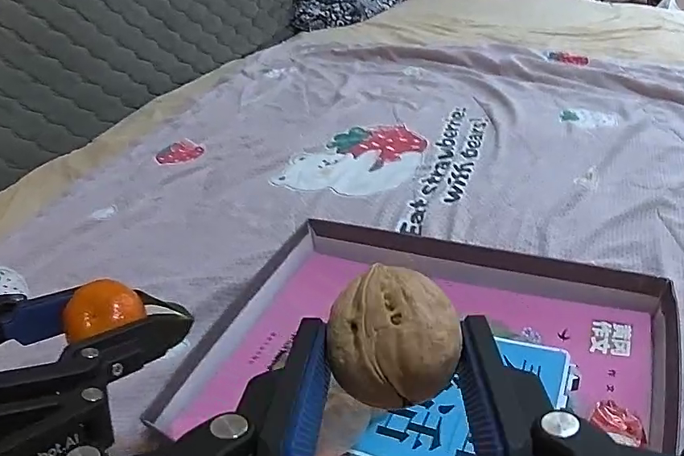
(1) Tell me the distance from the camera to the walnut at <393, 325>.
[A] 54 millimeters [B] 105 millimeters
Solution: B
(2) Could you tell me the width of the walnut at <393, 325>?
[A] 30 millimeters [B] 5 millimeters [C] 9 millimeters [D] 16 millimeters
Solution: A
